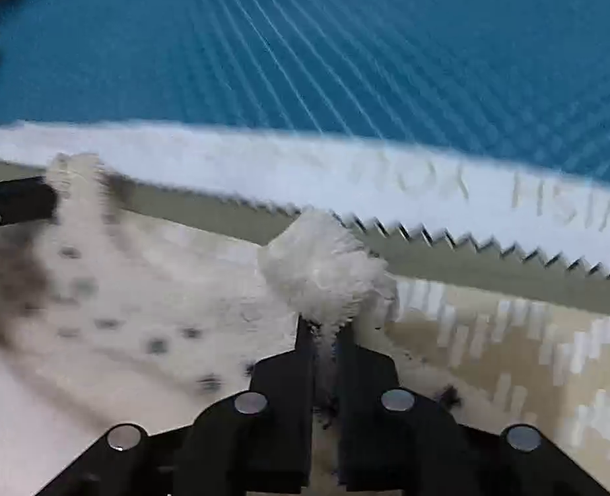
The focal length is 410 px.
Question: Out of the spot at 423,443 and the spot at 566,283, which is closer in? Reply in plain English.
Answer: Between the spot at 423,443 and the spot at 566,283, the lens is nearest to the spot at 423,443.

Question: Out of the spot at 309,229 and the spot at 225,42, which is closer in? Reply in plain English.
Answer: Between the spot at 309,229 and the spot at 225,42, the lens is nearest to the spot at 309,229.

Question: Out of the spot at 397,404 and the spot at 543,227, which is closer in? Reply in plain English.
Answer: Between the spot at 397,404 and the spot at 543,227, the lens is nearest to the spot at 397,404.

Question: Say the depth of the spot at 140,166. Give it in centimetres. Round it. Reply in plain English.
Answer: The distance from the camera to the spot at 140,166 is 20 centimeters.

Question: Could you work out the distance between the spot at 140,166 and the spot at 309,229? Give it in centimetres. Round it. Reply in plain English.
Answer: In the real scene, the spot at 140,166 and the spot at 309,229 are separated by 12 centimeters, point to point.

